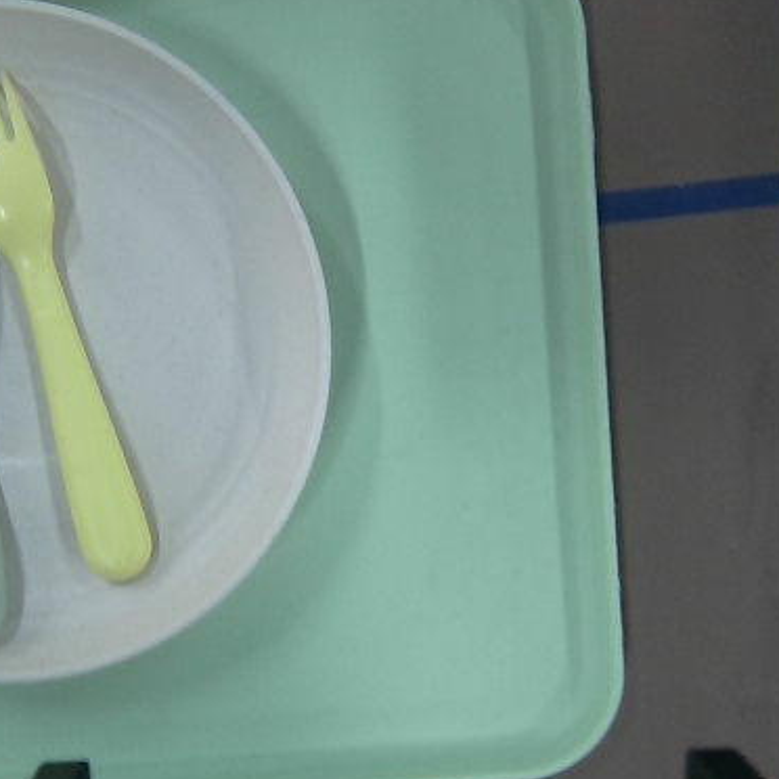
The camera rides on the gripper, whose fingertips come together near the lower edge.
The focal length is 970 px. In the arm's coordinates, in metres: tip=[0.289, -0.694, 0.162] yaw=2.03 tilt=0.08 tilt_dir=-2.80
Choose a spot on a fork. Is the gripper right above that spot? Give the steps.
Fork: at (1, 170)
Where the gripper would land: (348, 601)
Error right in the picture ≈ -0.099 m
Error up in the picture ≈ 0.130 m
Picture right, in the arm's axes = (cos(yaw), sin(yaw)) = (cos(2.03), sin(2.03)) = (-0.443, 0.896)
Picture up, in the arm's axes = (-sin(yaw), cos(yaw)) = (-0.896, -0.443)
Move = error right × picture right + error up × picture up = -0.099 × (-0.443, 0.896) + 0.130 × (-0.896, -0.443) = (-0.073, -0.146) m
New position = tip + move = (0.289, -0.694) + (-0.073, -0.146) = (0.216, -0.840) m
Length of the move = √((-0.073)² + (-0.146)²) = 0.163 m
Lined up (within 0.02 m)? 0.163 ≥ 0.02, so no
